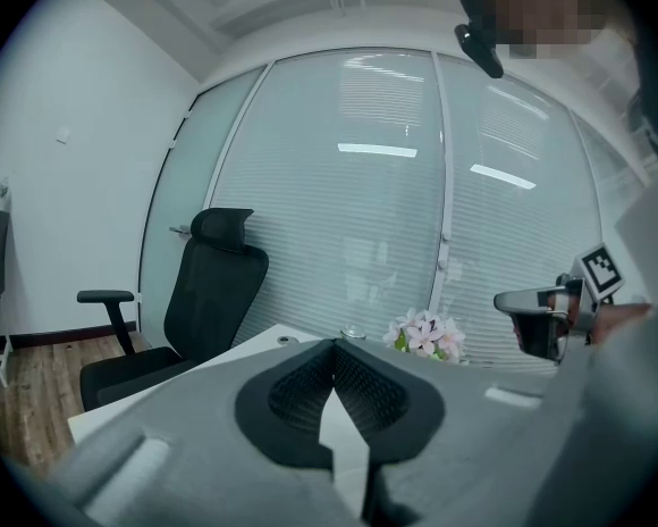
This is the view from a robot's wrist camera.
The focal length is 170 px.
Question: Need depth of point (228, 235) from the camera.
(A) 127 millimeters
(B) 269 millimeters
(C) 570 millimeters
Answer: (C)

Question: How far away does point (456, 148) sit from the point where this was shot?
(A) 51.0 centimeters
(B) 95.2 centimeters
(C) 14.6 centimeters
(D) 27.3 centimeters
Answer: (A)

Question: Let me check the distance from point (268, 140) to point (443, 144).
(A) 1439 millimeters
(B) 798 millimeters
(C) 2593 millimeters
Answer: (B)

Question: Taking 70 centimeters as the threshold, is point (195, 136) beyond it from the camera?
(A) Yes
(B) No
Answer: (A)

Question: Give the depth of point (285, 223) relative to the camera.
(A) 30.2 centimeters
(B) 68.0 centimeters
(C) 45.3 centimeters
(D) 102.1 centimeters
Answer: (B)

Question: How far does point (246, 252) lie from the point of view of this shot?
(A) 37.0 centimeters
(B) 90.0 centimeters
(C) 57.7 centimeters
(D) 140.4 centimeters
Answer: (C)

